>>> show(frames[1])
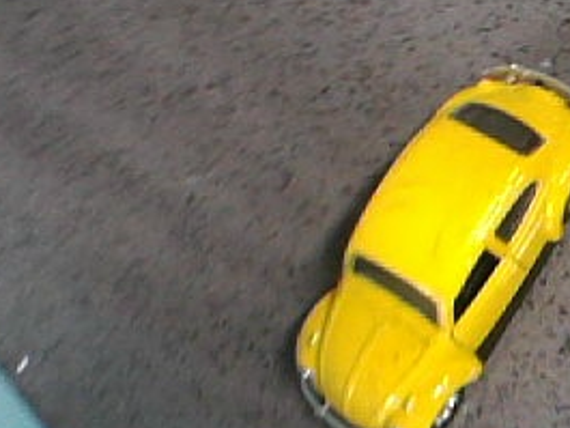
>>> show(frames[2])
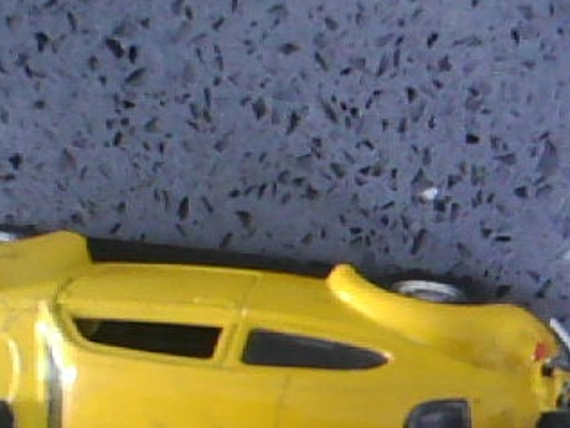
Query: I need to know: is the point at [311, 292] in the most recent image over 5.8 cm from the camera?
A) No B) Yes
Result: B)
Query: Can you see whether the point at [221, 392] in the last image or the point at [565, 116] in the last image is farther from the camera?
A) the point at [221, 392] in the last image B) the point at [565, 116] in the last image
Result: B)
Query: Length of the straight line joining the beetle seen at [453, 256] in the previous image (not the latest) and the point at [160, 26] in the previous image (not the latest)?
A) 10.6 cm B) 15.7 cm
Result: B)
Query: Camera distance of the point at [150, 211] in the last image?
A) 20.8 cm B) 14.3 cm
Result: B)
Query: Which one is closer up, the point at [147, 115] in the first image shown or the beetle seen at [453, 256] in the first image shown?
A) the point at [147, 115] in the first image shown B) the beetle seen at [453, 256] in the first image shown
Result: B)
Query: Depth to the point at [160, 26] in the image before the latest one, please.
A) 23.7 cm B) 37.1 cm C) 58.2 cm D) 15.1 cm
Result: B)
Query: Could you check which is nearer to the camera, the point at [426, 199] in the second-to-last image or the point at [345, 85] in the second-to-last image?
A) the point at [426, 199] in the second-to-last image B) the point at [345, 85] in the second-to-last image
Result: A)
